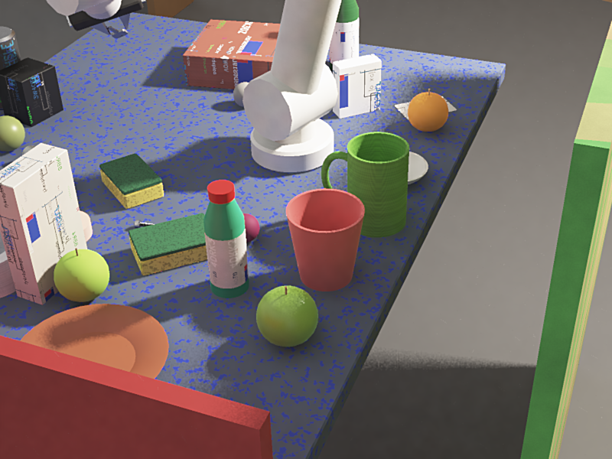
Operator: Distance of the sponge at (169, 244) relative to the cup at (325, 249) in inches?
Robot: ~8.3 inches
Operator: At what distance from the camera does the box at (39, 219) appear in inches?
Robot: I'd say 40.5 inches.
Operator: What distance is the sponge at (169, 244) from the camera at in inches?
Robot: It's about 44.1 inches away.
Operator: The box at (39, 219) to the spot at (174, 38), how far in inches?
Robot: About 30.2 inches, straight-line.
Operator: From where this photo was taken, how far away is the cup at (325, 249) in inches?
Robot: Depth: 40.7 inches.
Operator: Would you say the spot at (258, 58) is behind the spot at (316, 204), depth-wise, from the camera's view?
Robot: Yes.
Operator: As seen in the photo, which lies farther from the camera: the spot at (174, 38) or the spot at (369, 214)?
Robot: That's the spot at (174, 38).
